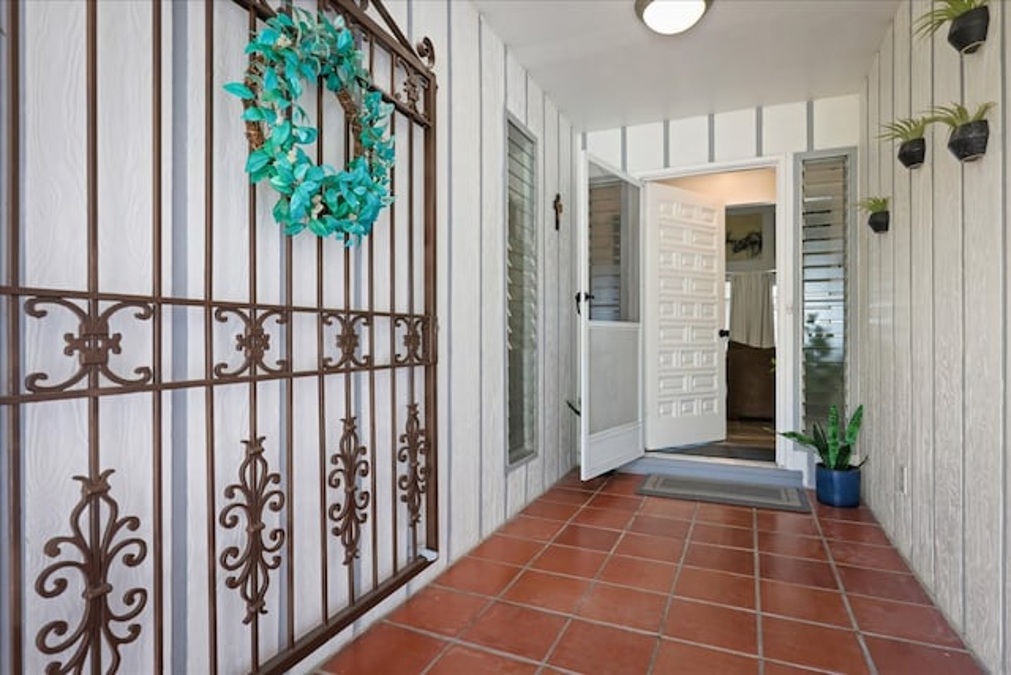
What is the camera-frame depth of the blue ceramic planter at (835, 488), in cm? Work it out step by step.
Opposite edges: (815, 485), (860, 485)
Real size parallel to the image plane ≈ 25.9 cm
Size in pixels = 860 − 815 = 45 px
Focal length ≈ 540 px
Depth = focal length × real size / size in pixels = 540 × 25.9 / 45 = 310.8 cm
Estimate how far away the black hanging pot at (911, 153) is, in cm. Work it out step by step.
Opposite edges: (911, 138), (911, 169)
Real size parallel to the image plane ≈ 11.9 cm
Size in pixels = 169 − 138 = 31 px
Depth = focal length × real size / size in pixels = 540 × 11.9 / 31 = 207.3 cm
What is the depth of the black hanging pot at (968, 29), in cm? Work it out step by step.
Opposite edges: (969, 8), (969, 54)
Real size parallel to the image plane ≈ 12.9 cm
Size in pixels = 54 − 8 = 46 px
Depth = focal length × real size / size in pixels = 540 × 12.9 / 46 = 151.4 cm
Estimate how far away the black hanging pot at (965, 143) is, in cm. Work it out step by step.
Opposite edges: (968, 121), (968, 162)
Real size parallel to the image plane ≈ 11.6 cm
Size in pixels = 162 − 121 = 41 px
Depth = focal length × real size / size in pixels = 540 × 11.6 / 41 = 152.8 cm
